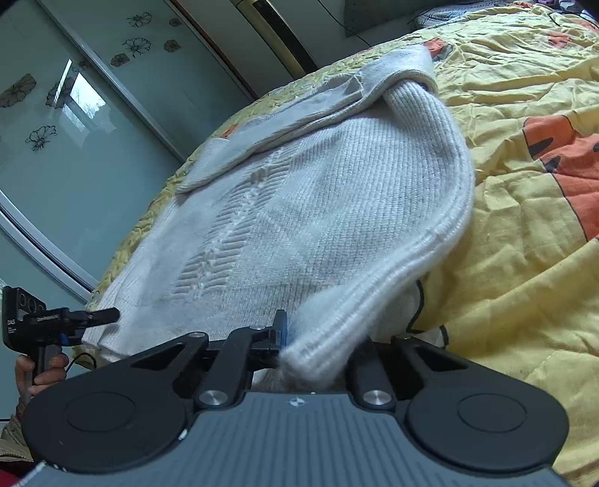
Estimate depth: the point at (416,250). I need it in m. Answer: Approximately 0.094 m
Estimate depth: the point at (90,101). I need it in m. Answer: Approximately 0.823 m
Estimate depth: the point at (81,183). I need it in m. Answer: Approximately 0.811 m
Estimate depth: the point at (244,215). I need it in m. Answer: Approximately 0.301 m
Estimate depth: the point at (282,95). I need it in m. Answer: Approximately 0.712 m
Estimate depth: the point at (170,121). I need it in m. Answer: Approximately 1.139 m
